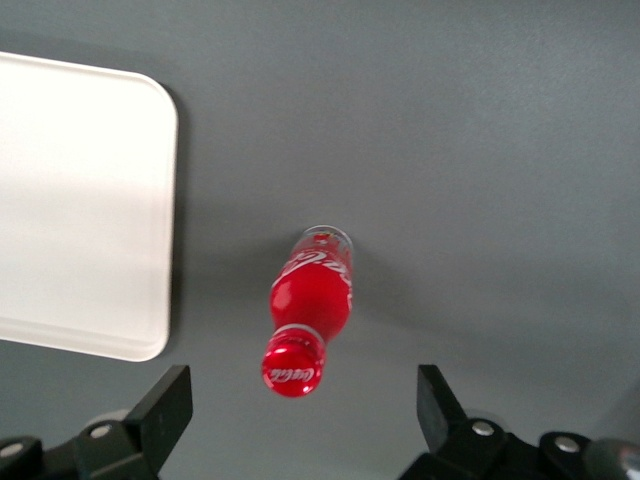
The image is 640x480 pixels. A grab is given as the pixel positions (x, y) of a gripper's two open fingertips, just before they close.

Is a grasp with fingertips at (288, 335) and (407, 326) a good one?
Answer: No

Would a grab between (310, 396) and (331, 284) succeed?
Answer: Yes

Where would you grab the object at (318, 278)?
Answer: [[253, 315], [352, 336]]

